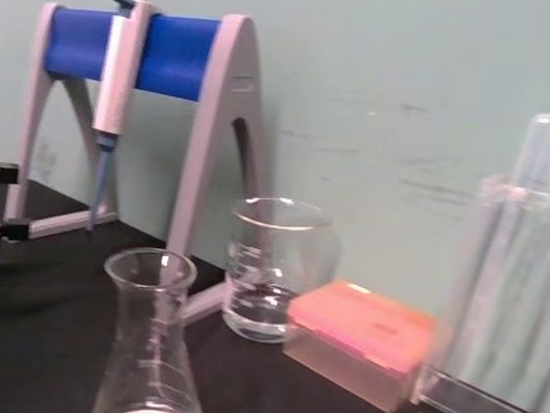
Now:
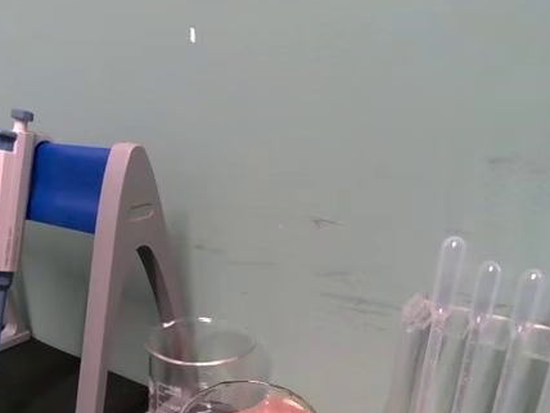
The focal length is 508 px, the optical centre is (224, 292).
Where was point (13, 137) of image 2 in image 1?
[132, 4]
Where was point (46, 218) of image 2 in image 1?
[154, 87]
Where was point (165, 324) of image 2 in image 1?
[248, 201]
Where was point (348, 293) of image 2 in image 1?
[429, 180]
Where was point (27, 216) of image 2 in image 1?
[136, 85]
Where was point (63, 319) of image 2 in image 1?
[150, 202]
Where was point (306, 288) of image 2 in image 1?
[388, 175]
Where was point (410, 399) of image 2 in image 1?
[474, 283]
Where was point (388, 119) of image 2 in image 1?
out of view
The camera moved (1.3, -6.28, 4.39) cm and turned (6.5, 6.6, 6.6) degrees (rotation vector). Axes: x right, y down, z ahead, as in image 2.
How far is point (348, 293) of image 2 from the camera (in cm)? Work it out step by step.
In image 1: (429, 180)
Lens distortion: small
With the camera's turn undone = (429, 180) rotated by (-6.5, -6.6, -6.6) degrees = (350, 224)
Shift in y = 224 − 293 = -69 px
Pixels from centre = 224 − 292 = -68 px
Depth = (focal length × move down − pixels from centre × move ahead) ÷ shift = (508 × (-6.28) − (-68) × 4.39) ÷ (-69) = (-3190.24 − (-298.52)) ÷ (-69) = -2891.72 ÷ (-69) = 41.9 cm
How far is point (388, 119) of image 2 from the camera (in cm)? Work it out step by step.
In image 1: out of view, so can't triangulate
Estimated depth ≈ 35.5 cm
